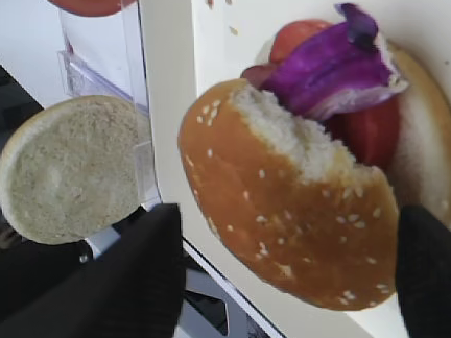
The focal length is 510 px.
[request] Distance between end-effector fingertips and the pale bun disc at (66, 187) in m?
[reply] 0.22 meters
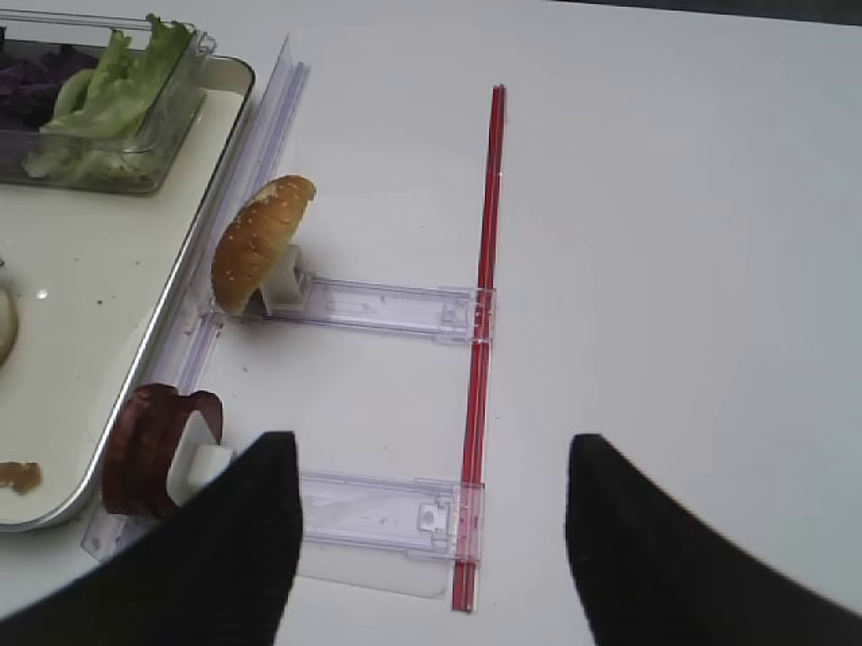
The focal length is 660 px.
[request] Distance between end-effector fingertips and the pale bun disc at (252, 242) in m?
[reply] 0.25 meters
